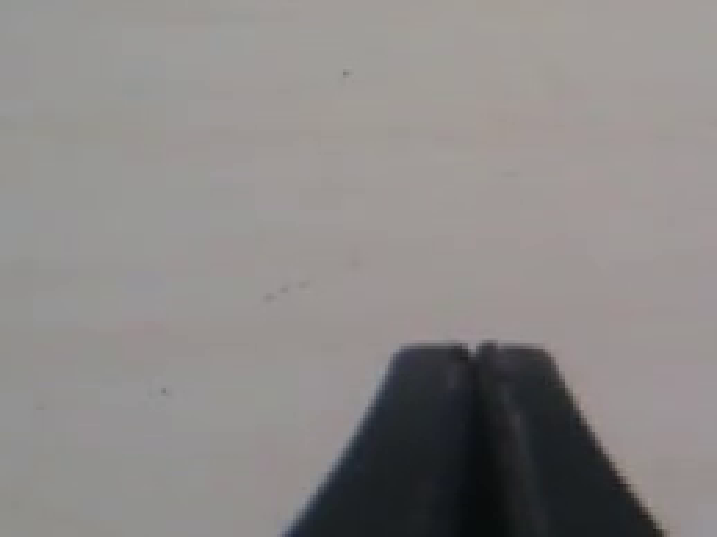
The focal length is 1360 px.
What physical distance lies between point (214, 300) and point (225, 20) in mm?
143

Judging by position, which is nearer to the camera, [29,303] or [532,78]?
[29,303]

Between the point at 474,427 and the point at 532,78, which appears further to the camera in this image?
the point at 532,78

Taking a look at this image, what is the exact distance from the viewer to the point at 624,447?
354 millimetres

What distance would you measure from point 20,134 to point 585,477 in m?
0.379

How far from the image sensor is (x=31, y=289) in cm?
39.7

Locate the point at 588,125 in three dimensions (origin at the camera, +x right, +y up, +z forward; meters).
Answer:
(0.076, 0.047, 0.448)

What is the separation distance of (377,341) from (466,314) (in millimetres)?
27

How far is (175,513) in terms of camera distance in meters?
0.342

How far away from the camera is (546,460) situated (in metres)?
0.096

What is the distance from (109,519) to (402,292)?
10.2cm

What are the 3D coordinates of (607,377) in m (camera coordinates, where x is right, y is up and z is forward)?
(0.067, -0.029, 0.369)

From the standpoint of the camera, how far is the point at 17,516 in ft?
1.123

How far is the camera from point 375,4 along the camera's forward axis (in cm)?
50.3

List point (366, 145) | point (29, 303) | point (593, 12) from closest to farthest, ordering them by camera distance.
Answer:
point (29, 303)
point (366, 145)
point (593, 12)

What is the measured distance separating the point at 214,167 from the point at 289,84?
50 millimetres

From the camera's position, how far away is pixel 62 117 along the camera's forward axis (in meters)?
0.454

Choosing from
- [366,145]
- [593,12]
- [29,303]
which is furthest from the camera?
[593,12]

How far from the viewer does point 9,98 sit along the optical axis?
1.513ft

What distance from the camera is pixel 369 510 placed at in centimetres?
9.0

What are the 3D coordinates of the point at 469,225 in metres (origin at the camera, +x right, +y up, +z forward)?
(0.034, 0.013, 0.414)

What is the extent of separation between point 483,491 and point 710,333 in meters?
0.297

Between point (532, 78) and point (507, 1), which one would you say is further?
point (507, 1)
